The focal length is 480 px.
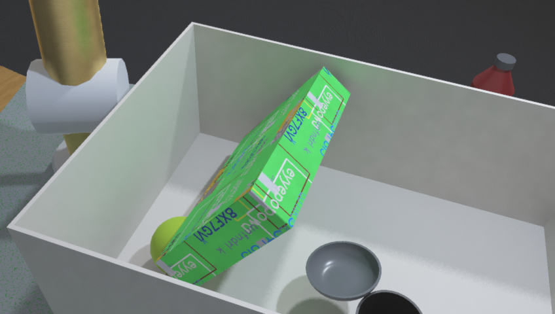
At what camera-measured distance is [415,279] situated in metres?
0.685

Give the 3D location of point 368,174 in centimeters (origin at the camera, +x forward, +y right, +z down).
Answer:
(80.9, 15.2, 2.9)

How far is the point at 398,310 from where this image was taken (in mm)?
591

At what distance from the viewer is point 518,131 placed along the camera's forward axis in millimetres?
667

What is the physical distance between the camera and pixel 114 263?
425mm

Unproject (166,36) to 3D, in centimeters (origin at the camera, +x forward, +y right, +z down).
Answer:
(263.1, -60.3, -65.7)

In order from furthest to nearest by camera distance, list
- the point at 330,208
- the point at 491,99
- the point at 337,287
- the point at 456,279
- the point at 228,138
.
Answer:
the point at 228,138 > the point at 330,208 > the point at 456,279 > the point at 491,99 > the point at 337,287

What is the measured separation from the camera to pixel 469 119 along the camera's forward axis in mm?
678

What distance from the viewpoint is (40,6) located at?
587 millimetres

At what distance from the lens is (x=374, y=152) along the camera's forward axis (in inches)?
30.44

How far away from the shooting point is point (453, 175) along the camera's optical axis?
0.755m

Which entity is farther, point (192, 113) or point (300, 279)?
point (192, 113)

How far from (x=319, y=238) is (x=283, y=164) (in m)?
0.255

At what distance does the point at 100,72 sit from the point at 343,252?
0.404 metres

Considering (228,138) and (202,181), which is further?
(228,138)

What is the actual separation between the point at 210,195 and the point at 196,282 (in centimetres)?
11.1

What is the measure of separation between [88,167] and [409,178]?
49.3 cm
